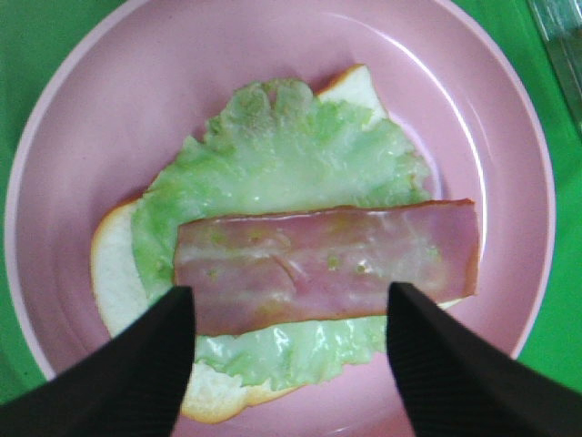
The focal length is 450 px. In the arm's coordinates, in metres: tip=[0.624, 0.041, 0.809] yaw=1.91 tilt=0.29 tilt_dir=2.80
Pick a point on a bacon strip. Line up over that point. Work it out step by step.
Bacon strip: pixel (259, 272)
Spot straight below the gripper: (262, 265)
Offset right in the picture ~ -0.001 m
Offset up in the picture ~ -0.003 m
Picture right, in the arm's axes = (cos(yaw), sin(yaw)) = (cos(1.91), sin(1.91)) = (-0.333, 0.943)
Picture up, in the arm's axes = (-sin(yaw), cos(yaw)) = (-0.943, -0.333)
Move = offset right * picture right + offset up * picture up = -0.001 * (-0.333, 0.943) + (-0.003) * (-0.943, -0.333) = (0.003, 0.000) m
New position = tip + move = (0.624, 0.041) + (0.003, 0.000) = (0.627, 0.041) m
Length of the move = sqrt(0.003**2 + 0.000**2) = 0.003 m
Lined up to begin with (within 0.02 m)? 0.003 < 0.02, so yes
